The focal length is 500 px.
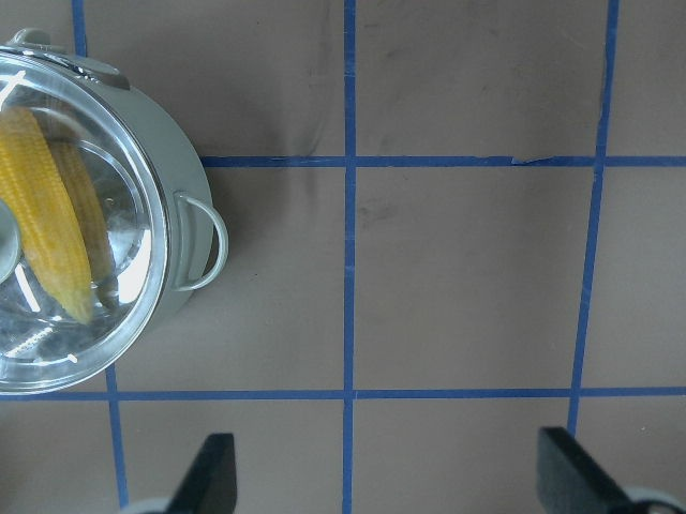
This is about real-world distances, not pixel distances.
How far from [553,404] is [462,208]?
233 mm

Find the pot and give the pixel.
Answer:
[182,182]

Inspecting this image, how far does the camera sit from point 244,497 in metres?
0.540

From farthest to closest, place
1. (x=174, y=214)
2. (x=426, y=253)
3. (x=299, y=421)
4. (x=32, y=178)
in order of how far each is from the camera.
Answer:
(x=299, y=421) > (x=426, y=253) > (x=32, y=178) > (x=174, y=214)

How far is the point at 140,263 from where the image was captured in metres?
0.410

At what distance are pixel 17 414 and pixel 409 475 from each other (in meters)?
0.421

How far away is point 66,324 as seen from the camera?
1.235ft

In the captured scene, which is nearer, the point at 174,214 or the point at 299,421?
the point at 174,214

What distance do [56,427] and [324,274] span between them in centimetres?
32.9

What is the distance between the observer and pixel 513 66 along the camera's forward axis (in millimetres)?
450

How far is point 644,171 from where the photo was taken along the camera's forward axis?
0.472 m

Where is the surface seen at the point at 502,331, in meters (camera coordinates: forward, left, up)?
(0.504, -0.155, -0.079)

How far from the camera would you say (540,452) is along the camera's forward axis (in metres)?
0.144

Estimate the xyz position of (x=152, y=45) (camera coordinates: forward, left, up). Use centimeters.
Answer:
(44.3, 17.7, 18.7)

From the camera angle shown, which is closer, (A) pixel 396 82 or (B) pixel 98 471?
(A) pixel 396 82

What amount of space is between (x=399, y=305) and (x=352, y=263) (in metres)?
0.064

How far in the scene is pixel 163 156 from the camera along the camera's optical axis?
0.360 m

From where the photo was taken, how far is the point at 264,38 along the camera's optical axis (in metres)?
0.443
